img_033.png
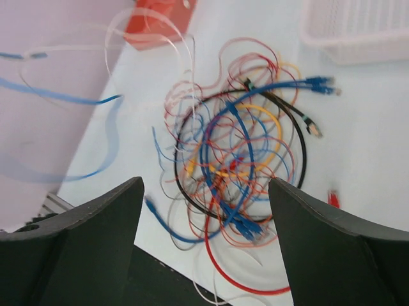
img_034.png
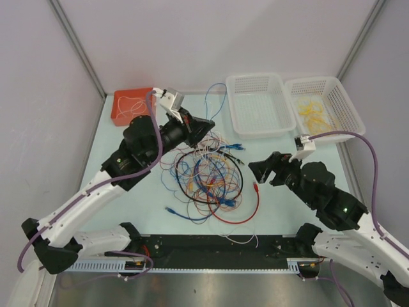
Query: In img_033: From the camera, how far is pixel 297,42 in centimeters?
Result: 47.5
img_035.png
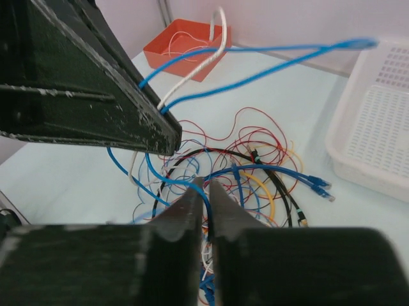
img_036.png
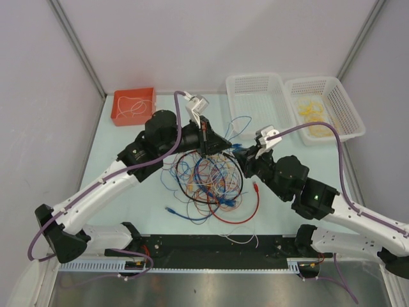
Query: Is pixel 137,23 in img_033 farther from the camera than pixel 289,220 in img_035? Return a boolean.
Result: True
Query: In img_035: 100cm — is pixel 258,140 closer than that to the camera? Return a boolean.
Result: True
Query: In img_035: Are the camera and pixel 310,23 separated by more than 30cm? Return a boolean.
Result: True
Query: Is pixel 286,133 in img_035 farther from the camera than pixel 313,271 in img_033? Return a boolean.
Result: True
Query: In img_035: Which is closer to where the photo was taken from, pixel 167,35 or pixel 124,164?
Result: pixel 124,164
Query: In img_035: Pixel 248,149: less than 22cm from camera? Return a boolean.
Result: False
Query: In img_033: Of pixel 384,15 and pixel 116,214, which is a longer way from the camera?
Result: pixel 384,15
